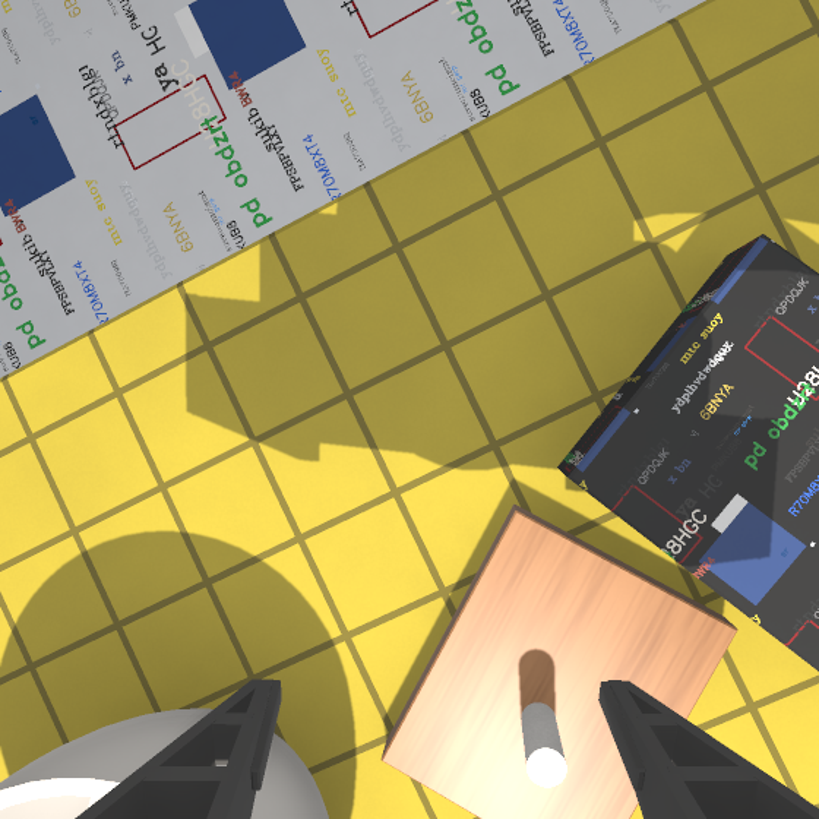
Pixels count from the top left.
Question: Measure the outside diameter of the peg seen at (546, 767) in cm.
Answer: 0.9 centimetres

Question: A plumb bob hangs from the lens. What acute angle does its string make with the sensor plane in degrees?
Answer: 84°

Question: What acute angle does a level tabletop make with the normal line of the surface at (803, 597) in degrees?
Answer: 90°

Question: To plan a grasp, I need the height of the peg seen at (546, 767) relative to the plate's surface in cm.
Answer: 2.4 centimetres

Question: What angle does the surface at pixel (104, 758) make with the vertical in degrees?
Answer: 3°

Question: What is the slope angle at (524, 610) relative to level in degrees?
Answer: 0°

